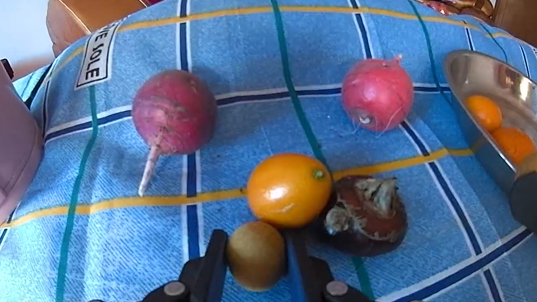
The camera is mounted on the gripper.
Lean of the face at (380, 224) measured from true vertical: 66 deg
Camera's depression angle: 47 deg
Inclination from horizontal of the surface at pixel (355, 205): 14 deg
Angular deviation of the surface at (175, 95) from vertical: 54 deg
